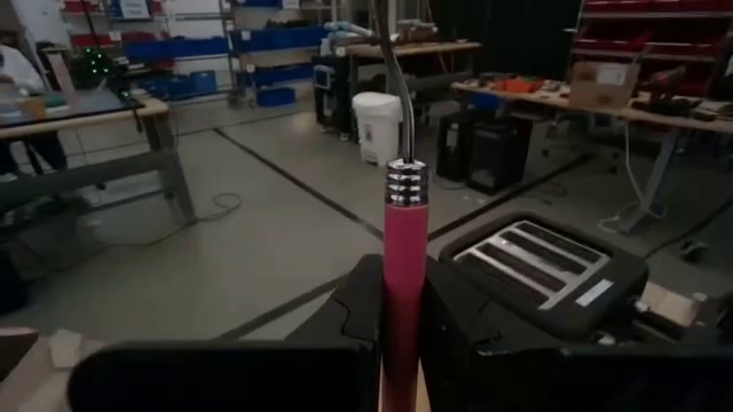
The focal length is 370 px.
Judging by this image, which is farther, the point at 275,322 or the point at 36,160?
the point at 36,160

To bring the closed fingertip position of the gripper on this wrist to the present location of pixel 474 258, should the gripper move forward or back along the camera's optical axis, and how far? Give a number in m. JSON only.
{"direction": "forward", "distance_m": 0.437}

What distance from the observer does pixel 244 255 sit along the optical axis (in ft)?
7.45

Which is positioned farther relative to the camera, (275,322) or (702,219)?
(702,219)

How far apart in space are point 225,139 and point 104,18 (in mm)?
2102

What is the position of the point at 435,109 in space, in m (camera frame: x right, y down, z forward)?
(0.840, -1.258, 4.670)

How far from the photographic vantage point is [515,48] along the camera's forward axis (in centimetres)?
453.0

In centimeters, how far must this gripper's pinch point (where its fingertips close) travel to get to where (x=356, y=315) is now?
4.3

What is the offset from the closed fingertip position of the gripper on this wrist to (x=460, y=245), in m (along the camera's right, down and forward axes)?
(0.131, 0.037, 0.462)

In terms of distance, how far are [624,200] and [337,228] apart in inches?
91.04

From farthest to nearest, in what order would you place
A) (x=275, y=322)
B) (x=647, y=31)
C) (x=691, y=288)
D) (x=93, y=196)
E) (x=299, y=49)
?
(x=299, y=49) > (x=647, y=31) > (x=93, y=196) > (x=691, y=288) > (x=275, y=322)

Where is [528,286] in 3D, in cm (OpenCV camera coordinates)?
(21.0, 10.2, 48.6)

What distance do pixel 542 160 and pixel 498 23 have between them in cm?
199.0

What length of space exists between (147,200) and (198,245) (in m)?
0.92

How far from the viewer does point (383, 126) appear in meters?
3.46

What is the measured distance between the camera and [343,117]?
167.63 inches

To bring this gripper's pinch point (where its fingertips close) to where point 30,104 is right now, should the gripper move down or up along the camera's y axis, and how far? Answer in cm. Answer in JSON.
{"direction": "up", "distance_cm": 59.0}

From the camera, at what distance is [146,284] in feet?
6.62

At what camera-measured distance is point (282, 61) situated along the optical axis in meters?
5.40

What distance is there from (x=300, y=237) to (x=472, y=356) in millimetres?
2459

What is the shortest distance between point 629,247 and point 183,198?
3.00 metres

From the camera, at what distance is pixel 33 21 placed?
397.1 cm

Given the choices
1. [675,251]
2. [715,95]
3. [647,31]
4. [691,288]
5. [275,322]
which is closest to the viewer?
[275,322]

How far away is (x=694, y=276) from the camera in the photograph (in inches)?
82.73

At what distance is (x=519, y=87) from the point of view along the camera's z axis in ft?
9.80

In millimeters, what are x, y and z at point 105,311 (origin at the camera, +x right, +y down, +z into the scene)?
(-1311, 512, 1828)

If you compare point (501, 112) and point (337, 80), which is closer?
point (501, 112)
